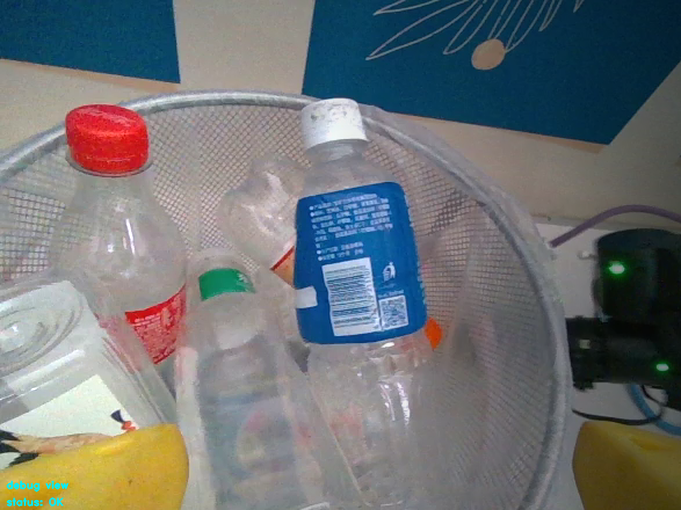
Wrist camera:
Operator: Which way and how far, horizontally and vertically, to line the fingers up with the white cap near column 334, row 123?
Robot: Left 2.0 centimetres, up 4.5 centimetres.
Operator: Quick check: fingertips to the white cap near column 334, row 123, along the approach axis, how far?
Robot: 15.0 centimetres.
